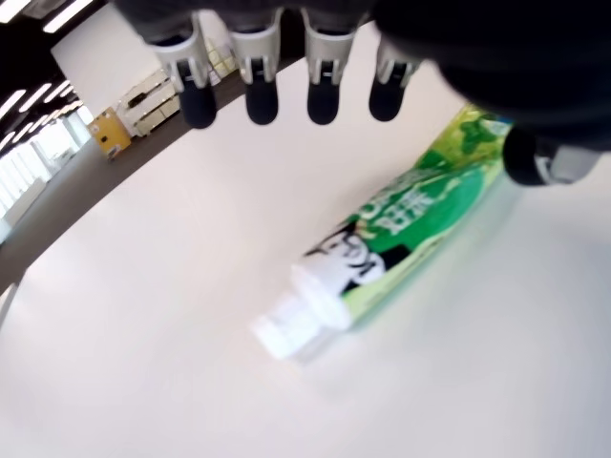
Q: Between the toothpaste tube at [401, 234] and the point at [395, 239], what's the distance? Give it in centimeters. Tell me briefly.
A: Roughly 0.2 centimeters in a straight line.
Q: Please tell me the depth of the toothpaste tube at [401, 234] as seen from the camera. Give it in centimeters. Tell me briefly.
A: The camera is 11.2 centimeters from the toothpaste tube at [401, 234].
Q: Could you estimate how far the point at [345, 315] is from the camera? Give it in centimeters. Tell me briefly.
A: Close to 10.8 centimeters.
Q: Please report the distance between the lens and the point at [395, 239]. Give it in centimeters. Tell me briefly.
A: The point at [395, 239] sits about 11.1 centimeters away.
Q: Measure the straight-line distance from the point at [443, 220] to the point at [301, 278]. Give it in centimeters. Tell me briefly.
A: Estimated: 4.7 centimeters.
